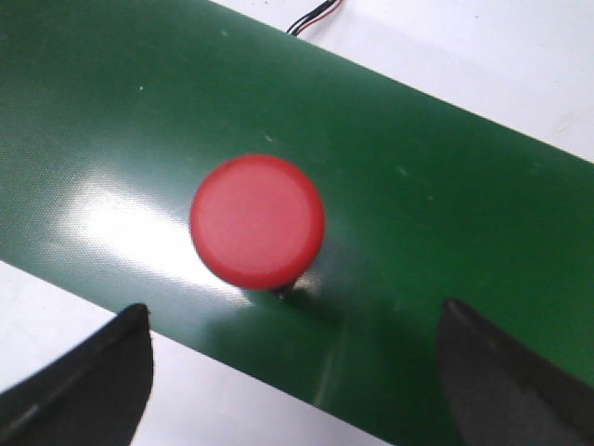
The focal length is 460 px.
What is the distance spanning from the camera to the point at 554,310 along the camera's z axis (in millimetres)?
200

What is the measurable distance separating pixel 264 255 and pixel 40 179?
147mm

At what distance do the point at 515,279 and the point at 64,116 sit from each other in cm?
21.3

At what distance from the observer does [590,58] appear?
11.87 inches

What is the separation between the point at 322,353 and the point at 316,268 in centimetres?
3.5

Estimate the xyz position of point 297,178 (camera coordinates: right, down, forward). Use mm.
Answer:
(1, -8, 105)

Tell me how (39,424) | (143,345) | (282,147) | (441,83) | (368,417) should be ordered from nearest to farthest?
1. (39,424)
2. (143,345)
3. (368,417)
4. (282,147)
5. (441,83)

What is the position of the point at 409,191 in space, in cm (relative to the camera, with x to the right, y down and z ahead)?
(5.2, -0.9, 20.7)

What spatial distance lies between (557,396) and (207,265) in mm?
70

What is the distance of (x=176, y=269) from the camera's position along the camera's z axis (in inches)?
7.73

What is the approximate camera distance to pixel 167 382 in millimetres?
253

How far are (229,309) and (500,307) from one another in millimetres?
117

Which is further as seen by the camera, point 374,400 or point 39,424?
point 374,400

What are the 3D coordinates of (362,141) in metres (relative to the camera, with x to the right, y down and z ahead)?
(0.032, -0.033, 0.211)

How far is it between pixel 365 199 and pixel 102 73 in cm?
13.4

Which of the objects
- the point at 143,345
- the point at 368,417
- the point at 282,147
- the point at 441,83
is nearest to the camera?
the point at 143,345

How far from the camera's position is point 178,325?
19.2cm

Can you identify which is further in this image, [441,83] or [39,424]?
[441,83]

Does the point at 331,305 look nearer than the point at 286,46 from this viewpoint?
Yes

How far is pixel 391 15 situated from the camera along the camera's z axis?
0.303 metres

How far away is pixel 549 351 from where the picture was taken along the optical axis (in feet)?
0.644

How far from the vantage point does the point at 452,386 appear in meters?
0.107

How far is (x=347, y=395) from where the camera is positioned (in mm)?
190
